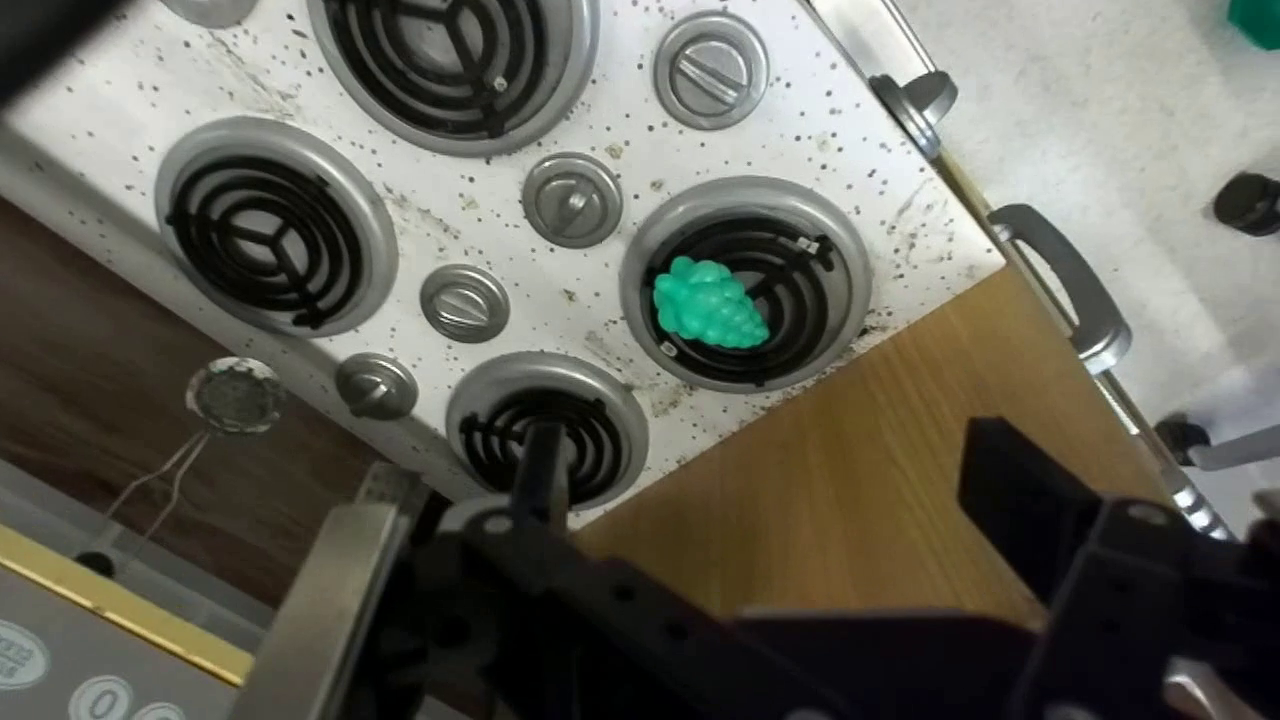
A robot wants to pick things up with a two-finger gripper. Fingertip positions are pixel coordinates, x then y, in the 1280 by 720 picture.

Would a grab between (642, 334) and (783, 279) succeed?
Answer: Yes

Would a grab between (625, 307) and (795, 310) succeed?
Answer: Yes

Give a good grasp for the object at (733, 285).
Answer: [[713, 364], [718, 213]]

